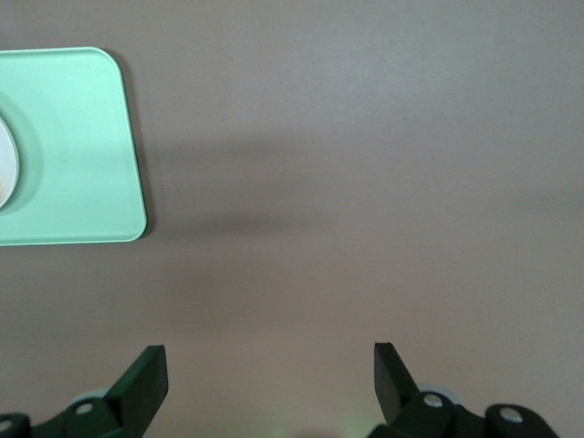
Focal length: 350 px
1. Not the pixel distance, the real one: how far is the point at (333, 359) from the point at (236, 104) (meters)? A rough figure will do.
0.43 metres
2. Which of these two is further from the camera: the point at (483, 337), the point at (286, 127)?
the point at (483, 337)
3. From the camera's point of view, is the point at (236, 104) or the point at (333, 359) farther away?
the point at (333, 359)
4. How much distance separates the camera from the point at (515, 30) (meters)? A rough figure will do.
0.43 metres
